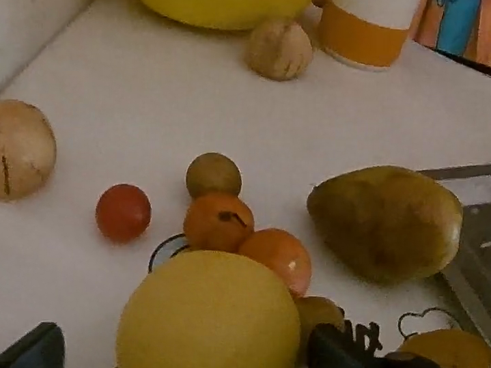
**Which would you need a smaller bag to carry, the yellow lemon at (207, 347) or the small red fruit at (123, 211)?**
the small red fruit

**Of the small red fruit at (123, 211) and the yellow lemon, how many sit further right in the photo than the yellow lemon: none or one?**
none

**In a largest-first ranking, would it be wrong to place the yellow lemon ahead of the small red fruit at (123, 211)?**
no

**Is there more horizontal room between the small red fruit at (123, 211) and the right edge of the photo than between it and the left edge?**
yes

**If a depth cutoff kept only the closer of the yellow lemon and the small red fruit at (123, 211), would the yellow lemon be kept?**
yes

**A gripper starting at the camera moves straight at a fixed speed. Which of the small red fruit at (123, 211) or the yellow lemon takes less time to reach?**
the yellow lemon

